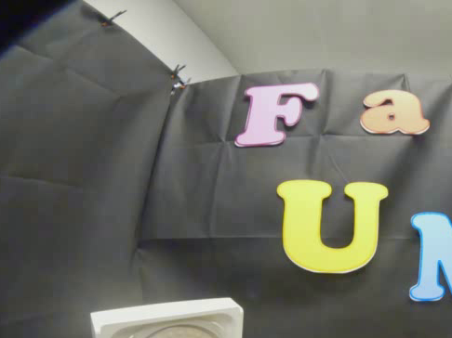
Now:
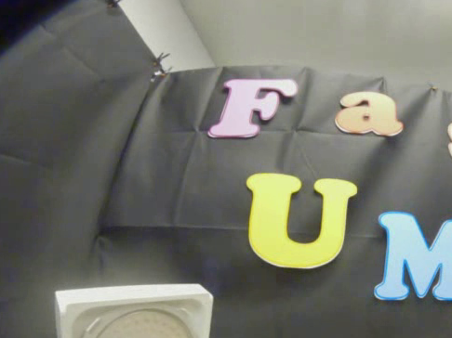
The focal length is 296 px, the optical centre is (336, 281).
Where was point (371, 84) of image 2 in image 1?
[393, 82]
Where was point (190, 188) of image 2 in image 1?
[222, 198]
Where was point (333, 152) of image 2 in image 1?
[361, 155]
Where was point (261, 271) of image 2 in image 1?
[297, 277]
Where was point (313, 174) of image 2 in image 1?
[343, 178]
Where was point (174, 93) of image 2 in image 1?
[196, 104]
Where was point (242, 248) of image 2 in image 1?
[277, 255]
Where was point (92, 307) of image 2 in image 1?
[126, 326]
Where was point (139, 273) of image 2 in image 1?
[178, 282]
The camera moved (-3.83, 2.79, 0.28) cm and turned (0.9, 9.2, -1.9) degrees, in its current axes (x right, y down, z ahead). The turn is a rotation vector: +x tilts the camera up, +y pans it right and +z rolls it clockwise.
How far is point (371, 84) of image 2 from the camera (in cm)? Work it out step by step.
Match in image 1: (393, 82)
Lens distortion: too large to triangulate
Depth ≈ 94.4 cm
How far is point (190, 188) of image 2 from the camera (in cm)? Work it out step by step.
Match in image 1: (222, 198)
Lens distortion: too large to triangulate
Depth ≈ 84.6 cm
